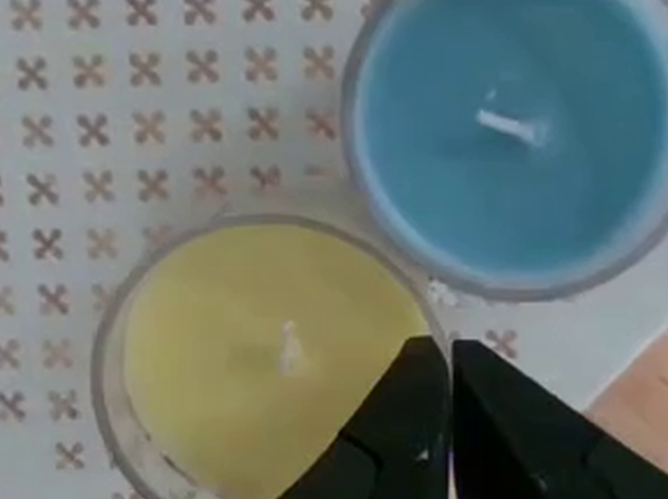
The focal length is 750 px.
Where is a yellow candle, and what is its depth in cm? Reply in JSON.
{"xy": [271, 315], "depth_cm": 11.3}
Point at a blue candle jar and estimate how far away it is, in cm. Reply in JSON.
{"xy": [528, 86], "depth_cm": 10.3}
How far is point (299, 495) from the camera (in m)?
0.063
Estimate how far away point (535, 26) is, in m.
0.102
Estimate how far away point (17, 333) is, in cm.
15.3
